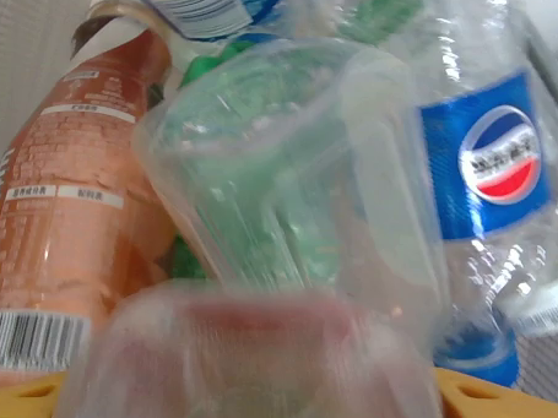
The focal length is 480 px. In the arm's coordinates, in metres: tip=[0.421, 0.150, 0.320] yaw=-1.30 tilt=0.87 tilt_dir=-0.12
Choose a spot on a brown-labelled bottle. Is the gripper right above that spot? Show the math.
Brown-labelled bottle: pixel (49, 258)
Where the gripper would land: (257, 390)
Error right in the picture ≈ -0.040 m
Error up in the picture ≈ 0.031 m
Picture right, in the arm's axes = (cos(yaw), sin(yaw)) = (cos(-1.30), sin(-1.30)) = (0.267, -0.964)
Picture up, in the arm's axes = (-sin(yaw), cos(yaw)) = (0.964, 0.267)
Move = error right * picture right + error up * picture up = -0.040 * (0.267, -0.964) + 0.031 * (0.964, 0.267) = (0.019, 0.047) m
New position = tip + move = (0.421, 0.150) + (0.019, 0.047) = (0.440, 0.197) m
Length of the move = sqrt(0.019^2 + 0.047^2) = 0.051 m
Lined up (within 0.02 m)? 0.051 >= 0.02, so no
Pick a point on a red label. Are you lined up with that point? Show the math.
Red label: pixel (266, 314)
Where the gripper would land: (257, 390)
Error right in the picture ≈ -0.010 m
Error up in the picture ≈ 0.011 m
Picture right, in the arm's axes = (cos(yaw), sin(yaw)) = (cos(-1.30), sin(-1.30)) = (0.267, -0.964)
Picture up, in the arm's axes = (-sin(yaw), cos(yaw)) = (0.964, 0.267)
Move = error right * picture right + error up * picture up = -0.010 * (0.267, -0.964) + 0.011 * (0.964, 0.267) = (0.008, 0.013) m
New position = tip + move = (0.421, 0.150) + (0.008, 0.013) = (0.429, 0.163) m
Length of the move = sqrt(0.008^2 + 0.013^2) = 0.015 m
Lined up (within 0.02 m)? 0.015 < 0.02, so yes
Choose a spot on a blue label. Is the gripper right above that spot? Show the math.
Blue label: pixel (477, 159)
Where the gripper would land: (257, 390)
Error right in the picture ≈ 0.068 m
Error up in the picture ≈ 0.061 m
Picture right, in the arm's axes = (cos(yaw), sin(yaw)) = (cos(-1.30), sin(-1.30)) = (0.267, -0.964)
Picture up, in the arm's axes = (-sin(yaw), cos(yaw)) = (0.964, 0.267)
Move = error right * picture right + error up * picture up = 0.068 * (0.267, -0.964) + 0.061 * (0.964, 0.267) = (0.077, -0.049) m
New position = tip + move = (0.421, 0.150) + (0.077, -0.049) = (0.498, 0.101) m
Length of the move = sqrt(0.077^2 + (-0.049)^2) = 0.091 m
Lined up (within 0.02 m)? 0.091 >= 0.02, so no
